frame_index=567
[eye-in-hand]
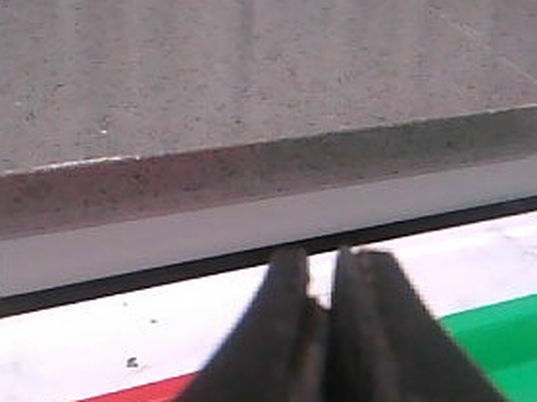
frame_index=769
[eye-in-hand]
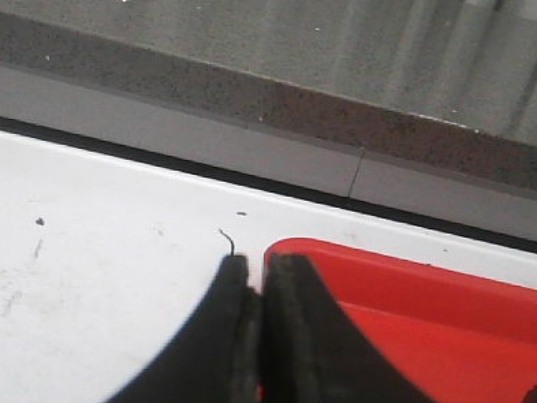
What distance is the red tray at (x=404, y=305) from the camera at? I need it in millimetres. 442
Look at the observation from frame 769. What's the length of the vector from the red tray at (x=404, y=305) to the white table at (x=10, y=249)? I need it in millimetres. 250
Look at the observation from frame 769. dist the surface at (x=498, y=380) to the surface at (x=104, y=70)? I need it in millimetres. 349
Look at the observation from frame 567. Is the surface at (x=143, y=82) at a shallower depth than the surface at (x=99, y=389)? No
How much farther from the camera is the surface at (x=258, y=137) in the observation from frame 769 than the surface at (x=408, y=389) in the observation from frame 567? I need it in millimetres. 457
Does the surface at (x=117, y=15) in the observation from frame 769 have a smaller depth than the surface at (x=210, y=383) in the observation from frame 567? No
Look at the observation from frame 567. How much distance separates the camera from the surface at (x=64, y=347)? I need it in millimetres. 543
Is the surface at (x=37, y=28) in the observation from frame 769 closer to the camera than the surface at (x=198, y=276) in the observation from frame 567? Yes
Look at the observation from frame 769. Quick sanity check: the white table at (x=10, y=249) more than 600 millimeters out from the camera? No
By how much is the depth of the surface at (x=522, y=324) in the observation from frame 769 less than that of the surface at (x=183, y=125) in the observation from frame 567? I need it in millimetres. 124
